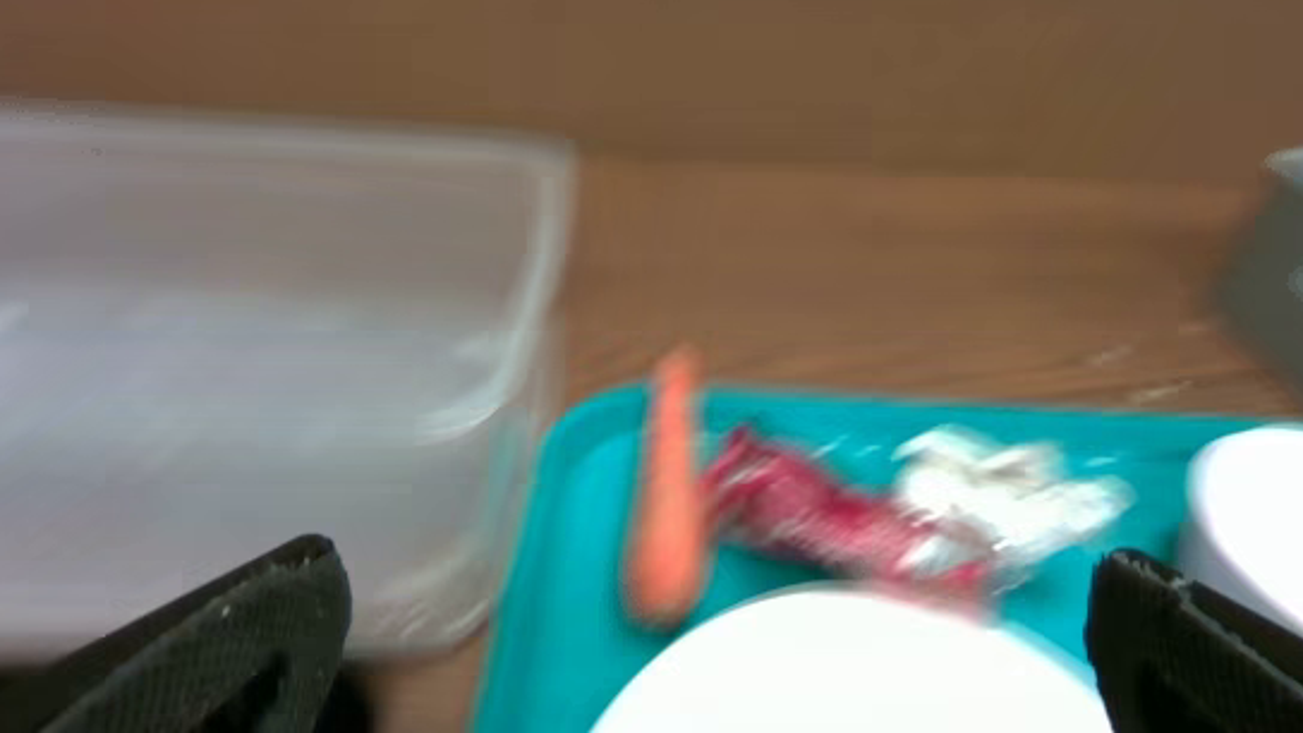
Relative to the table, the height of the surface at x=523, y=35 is 0.084 m.
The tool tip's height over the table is 0.172 m.
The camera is 0.254 m above the table.
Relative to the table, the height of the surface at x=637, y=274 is 0.000 m.
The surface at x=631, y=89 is 0.049 m above the table.
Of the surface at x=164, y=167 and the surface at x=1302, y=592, the surface at x=164, y=167 is higher.
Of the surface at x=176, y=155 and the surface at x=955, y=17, the surface at x=955, y=17 is higher.
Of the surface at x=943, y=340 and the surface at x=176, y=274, the surface at x=176, y=274 is higher.
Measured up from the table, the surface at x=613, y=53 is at 0.075 m.
